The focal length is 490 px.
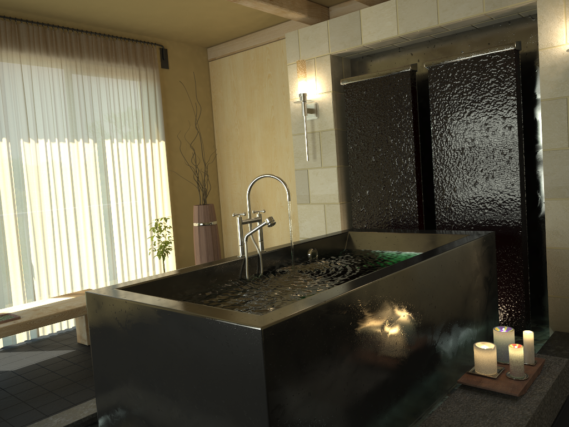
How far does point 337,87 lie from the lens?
13.5ft

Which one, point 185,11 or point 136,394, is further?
point 185,11

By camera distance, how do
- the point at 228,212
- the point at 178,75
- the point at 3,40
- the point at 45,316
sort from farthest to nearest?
the point at 228,212 → the point at 178,75 → the point at 3,40 → the point at 45,316

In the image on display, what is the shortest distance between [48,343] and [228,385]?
2911 mm

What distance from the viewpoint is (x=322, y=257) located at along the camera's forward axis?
3.24m

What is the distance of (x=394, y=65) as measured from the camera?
158 inches

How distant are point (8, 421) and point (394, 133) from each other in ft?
10.1

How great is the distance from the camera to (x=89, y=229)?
4384 millimetres

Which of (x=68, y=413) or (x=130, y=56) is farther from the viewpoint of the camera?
(x=130, y=56)

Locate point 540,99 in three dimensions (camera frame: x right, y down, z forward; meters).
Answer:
(1.60, -0.66, 3.07)

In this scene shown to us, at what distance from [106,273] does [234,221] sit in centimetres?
151

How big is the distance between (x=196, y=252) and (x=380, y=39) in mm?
2387

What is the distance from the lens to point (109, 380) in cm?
210

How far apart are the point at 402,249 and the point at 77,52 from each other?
3.24 metres

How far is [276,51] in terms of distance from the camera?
4.84 meters

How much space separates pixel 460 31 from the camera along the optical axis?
143 inches

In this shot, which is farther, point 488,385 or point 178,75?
point 178,75

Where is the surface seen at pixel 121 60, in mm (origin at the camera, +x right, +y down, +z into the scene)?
(-1529, -1365, 4621)

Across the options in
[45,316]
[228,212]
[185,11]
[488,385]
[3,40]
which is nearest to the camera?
[488,385]

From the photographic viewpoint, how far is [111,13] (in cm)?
417

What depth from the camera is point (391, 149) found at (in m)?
3.79

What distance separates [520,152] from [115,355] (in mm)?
2706

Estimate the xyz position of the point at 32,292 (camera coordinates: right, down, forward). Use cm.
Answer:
(-204, 70, 399)
